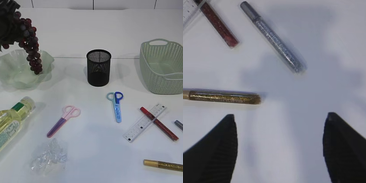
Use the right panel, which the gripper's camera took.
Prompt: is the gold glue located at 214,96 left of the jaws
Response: Yes.

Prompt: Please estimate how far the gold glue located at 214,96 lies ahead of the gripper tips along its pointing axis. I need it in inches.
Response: Roughly 6 inches.

